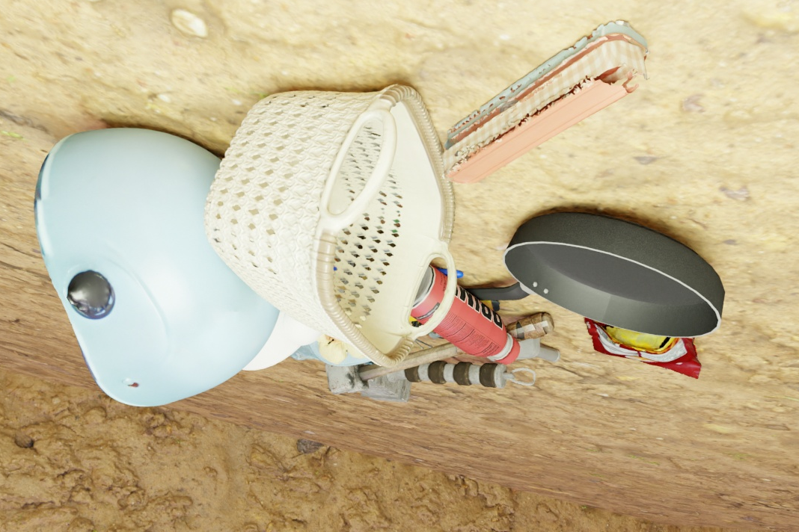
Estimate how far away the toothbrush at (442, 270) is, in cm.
83.6
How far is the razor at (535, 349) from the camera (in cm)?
99.1
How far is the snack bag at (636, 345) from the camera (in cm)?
85.9
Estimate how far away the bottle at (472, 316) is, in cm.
82.7
